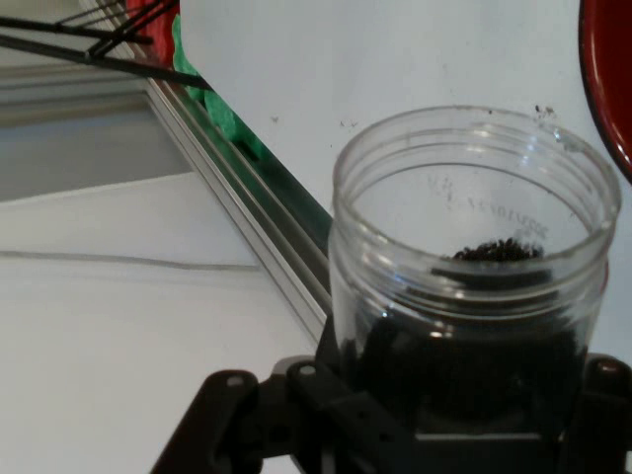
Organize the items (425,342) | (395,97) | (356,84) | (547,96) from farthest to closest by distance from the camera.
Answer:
(356,84), (395,97), (547,96), (425,342)

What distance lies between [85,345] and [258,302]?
0.199 metres

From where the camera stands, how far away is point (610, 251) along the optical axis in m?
0.299

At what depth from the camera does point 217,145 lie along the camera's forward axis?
0.889m

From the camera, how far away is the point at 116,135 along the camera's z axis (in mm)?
1014

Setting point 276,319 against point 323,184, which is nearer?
point 323,184

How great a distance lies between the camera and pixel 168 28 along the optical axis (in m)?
1.027

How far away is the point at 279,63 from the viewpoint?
1.884ft

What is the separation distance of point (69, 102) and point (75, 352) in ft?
1.860

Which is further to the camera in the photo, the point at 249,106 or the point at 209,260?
the point at 209,260

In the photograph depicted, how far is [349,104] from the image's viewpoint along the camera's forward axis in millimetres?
481

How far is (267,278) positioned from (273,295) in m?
0.027

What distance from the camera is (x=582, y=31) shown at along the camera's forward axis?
0.224 metres

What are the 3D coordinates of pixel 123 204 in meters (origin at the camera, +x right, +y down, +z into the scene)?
(-0.276, -0.046, 0.862)

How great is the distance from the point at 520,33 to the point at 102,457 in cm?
49.7

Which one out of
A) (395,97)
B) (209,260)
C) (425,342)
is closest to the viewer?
(425,342)

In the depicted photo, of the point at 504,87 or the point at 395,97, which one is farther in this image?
the point at 395,97

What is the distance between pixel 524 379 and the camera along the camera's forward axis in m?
0.133

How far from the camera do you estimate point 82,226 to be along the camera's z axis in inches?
32.02

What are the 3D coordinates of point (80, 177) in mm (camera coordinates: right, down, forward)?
(-354, -90, 905)

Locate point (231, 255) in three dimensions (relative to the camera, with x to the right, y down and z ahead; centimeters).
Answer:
(-11.3, 2.5, 79.4)

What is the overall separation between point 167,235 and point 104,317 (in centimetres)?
16.3

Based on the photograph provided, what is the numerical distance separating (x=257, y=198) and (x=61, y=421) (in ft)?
1.137
